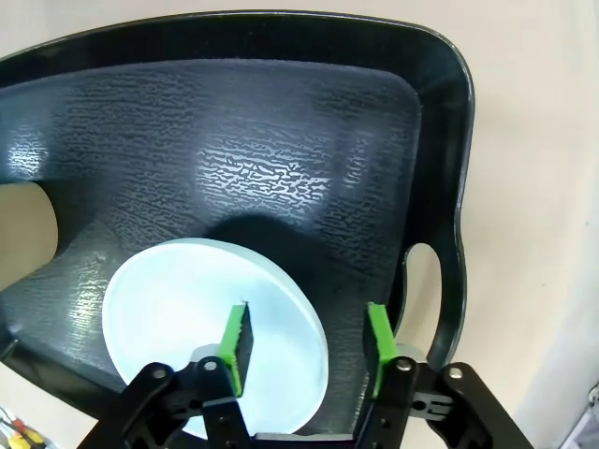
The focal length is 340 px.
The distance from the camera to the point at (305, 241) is 183 mm.
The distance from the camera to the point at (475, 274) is 177 mm.
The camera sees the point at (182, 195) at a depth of 183 mm.
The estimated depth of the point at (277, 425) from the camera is 150 mm.
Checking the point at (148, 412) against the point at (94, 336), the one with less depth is the point at (148, 412).
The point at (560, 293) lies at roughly 172 mm from the camera.
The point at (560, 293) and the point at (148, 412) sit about 229 mm from each other.
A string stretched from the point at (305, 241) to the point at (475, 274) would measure 100 mm.
